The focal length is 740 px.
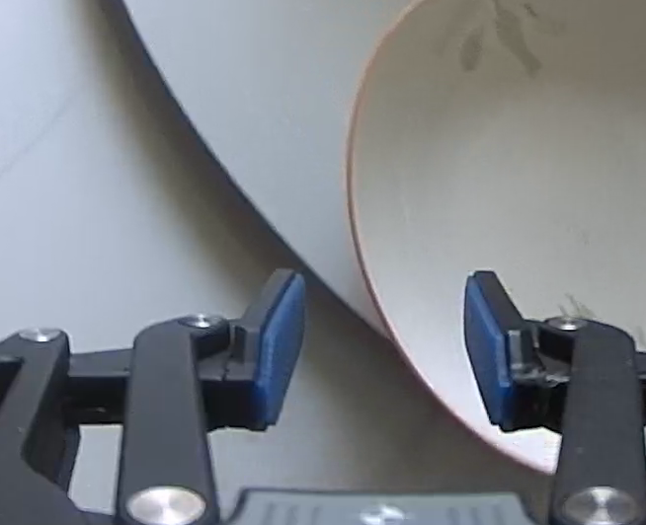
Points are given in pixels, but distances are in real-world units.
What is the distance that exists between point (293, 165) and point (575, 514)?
0.640 ft

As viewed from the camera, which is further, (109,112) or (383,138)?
(109,112)

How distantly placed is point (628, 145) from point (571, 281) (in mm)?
65

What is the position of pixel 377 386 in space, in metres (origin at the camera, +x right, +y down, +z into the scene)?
(0.018, 0.043, 0.258)

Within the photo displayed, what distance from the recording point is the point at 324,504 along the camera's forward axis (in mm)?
66

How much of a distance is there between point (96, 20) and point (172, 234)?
0.09 meters

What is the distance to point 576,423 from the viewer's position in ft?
0.26

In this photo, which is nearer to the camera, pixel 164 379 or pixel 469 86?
pixel 164 379

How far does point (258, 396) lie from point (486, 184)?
17.4 centimetres

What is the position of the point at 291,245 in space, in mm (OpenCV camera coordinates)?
(-10, -6, 243)

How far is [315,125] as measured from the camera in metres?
0.25

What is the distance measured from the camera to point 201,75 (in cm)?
24.6

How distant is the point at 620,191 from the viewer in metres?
0.27

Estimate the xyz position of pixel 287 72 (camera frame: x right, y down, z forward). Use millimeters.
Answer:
(-13, -65, 252)

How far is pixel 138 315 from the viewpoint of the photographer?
245 mm

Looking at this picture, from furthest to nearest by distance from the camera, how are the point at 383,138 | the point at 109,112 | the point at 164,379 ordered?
the point at 109,112 → the point at 383,138 → the point at 164,379

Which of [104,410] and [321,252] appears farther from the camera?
[321,252]

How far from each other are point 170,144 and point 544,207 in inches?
5.36

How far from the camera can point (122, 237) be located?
24.8cm

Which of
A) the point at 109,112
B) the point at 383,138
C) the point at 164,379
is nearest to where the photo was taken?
the point at 164,379

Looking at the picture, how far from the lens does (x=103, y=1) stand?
0.26 meters

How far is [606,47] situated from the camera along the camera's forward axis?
0.874ft

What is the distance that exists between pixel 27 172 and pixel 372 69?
12.5 centimetres
